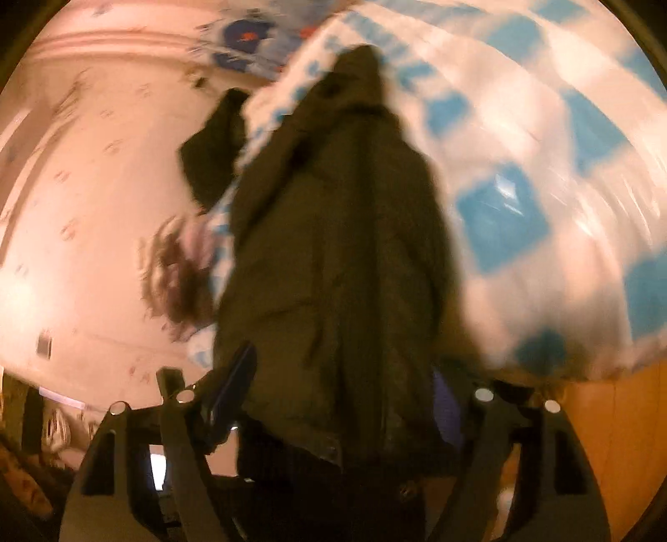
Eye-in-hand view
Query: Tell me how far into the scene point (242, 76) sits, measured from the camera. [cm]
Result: ~95.1 centimeters
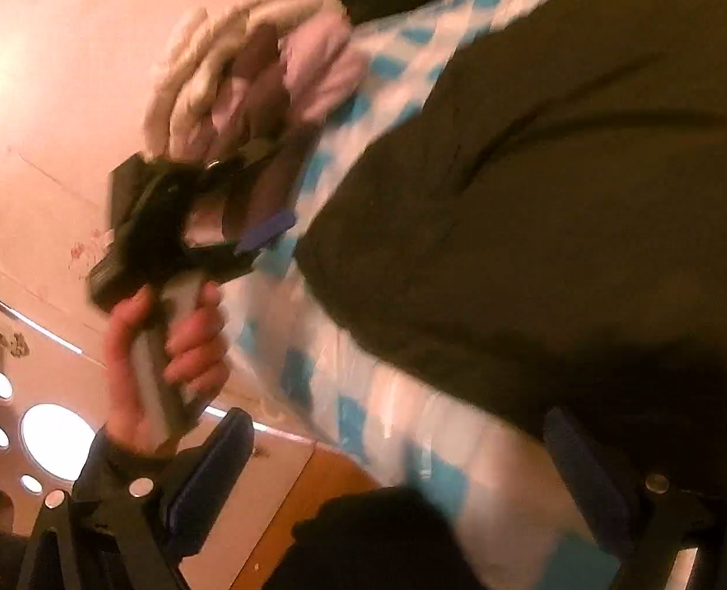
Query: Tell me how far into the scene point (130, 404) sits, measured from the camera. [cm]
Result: ~22.2 centimeters
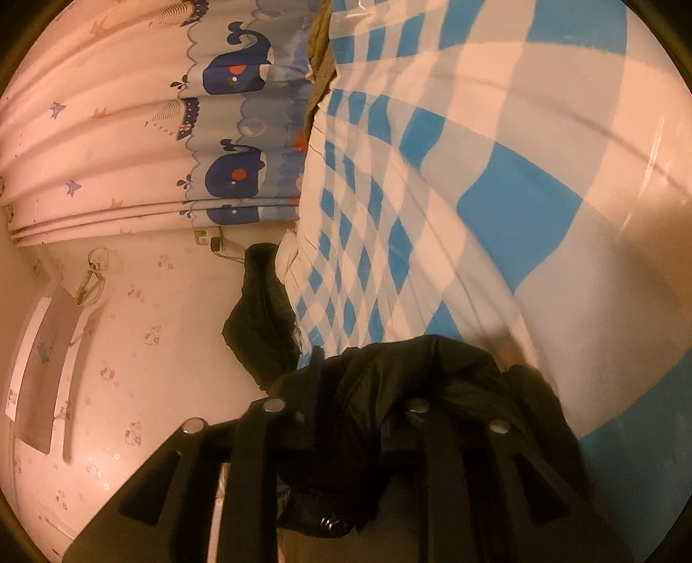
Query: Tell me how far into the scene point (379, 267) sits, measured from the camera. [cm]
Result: ~30.3 centimeters
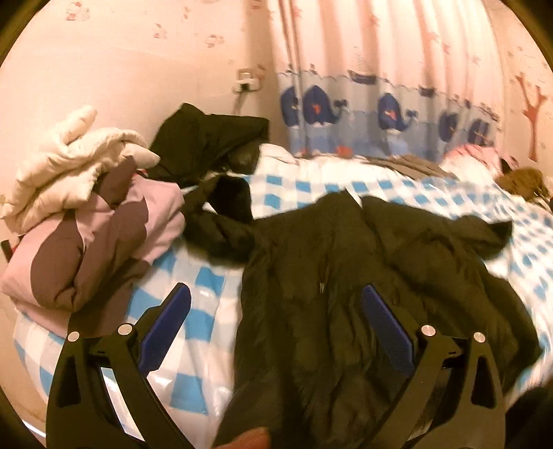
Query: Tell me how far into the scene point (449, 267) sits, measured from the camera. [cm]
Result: ~29.5 centimeters
